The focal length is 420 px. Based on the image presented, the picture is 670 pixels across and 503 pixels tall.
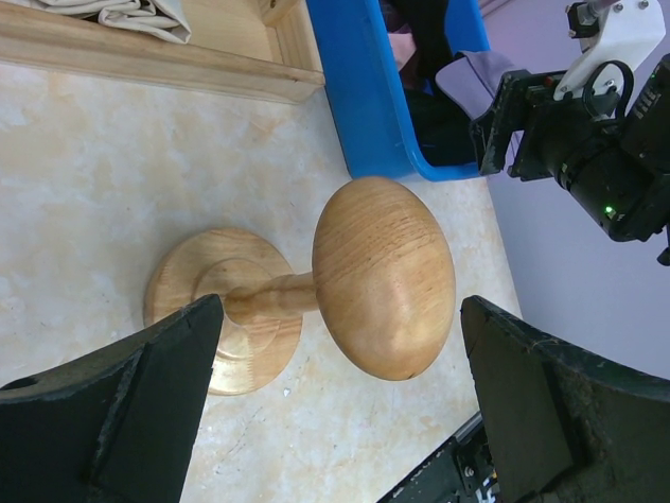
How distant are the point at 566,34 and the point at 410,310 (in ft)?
2.607

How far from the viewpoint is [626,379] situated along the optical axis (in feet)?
0.245

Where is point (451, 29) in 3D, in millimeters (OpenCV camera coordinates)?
(191, -365, 674)

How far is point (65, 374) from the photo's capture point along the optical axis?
8.1 cm

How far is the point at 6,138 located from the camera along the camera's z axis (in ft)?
1.003

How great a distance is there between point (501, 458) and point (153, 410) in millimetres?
92

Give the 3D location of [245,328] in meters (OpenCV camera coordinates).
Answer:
(-0.081, 0.070, 0.376)

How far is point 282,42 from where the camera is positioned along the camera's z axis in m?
0.501

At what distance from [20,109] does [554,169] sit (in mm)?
420

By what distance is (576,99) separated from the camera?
0.323 metres

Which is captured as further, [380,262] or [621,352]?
[621,352]

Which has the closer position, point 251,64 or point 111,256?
point 111,256

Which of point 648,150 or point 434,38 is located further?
point 434,38

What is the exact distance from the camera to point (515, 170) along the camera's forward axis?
1.216ft

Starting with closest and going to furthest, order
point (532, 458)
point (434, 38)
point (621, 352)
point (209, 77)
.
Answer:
1. point (532, 458)
2. point (209, 77)
3. point (434, 38)
4. point (621, 352)

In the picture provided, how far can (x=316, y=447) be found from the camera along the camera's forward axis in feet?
1.428

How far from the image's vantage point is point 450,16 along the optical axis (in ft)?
2.206

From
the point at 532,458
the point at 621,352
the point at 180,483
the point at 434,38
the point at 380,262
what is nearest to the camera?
the point at 532,458

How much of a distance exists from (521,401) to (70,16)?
38.0cm

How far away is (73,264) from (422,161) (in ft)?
1.124

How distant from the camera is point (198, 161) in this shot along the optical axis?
0.409 m

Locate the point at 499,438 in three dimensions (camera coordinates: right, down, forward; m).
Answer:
(0.046, 0.052, 0.113)

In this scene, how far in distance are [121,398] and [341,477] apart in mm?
428
